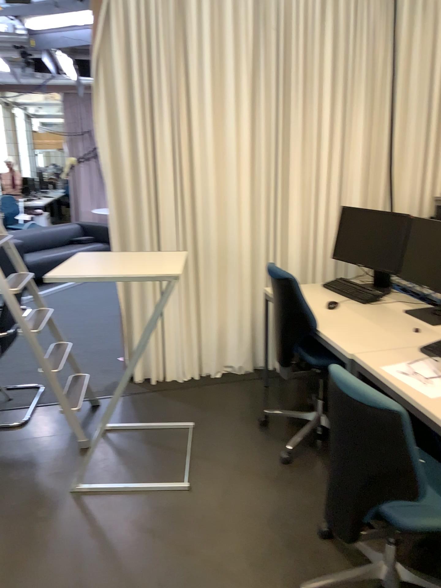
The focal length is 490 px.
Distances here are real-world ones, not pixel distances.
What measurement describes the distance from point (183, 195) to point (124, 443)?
5.34 ft

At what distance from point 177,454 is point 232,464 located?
1.01ft

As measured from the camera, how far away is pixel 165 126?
3145 millimetres

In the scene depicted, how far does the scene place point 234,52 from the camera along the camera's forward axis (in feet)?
10.3

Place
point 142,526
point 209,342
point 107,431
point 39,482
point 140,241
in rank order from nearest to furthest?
point 142,526, point 39,482, point 107,431, point 140,241, point 209,342

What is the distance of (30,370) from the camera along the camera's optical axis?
151 inches

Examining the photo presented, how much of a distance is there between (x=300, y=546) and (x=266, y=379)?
4.96ft

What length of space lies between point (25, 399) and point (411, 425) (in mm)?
2551

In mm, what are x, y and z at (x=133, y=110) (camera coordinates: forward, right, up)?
(3072, -543, 1115)

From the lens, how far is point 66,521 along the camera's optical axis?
2213mm

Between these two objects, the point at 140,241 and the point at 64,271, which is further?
the point at 140,241

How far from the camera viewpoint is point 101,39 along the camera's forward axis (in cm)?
294

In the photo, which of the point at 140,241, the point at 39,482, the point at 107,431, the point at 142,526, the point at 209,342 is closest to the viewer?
the point at 142,526

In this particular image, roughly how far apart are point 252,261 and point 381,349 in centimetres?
145

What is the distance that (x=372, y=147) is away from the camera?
351 cm

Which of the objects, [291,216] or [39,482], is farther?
[291,216]

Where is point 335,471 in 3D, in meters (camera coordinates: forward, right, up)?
(1.63, 0.39, -0.61)

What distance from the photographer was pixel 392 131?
3480 millimetres

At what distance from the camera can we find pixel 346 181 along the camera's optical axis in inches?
138

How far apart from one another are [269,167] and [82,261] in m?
1.56

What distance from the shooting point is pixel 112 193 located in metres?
3.27

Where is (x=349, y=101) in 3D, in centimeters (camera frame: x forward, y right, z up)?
(336, 89, 128)

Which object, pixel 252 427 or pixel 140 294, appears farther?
pixel 140 294
